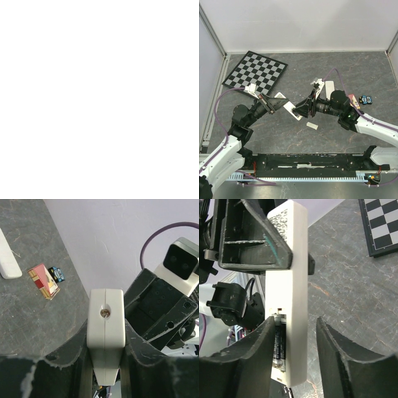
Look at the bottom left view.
Q1. Can you estimate how long the red-and-yellow packet seen at (x=43, y=282) is, in meters? No need to be exact. Just the number.
A1. 0.10

Q2. How far into the scene is the red-and-yellow packet seen at (x=43, y=282), counting from the camera, in meters? No need to be exact. Just the number.
A2. 0.51

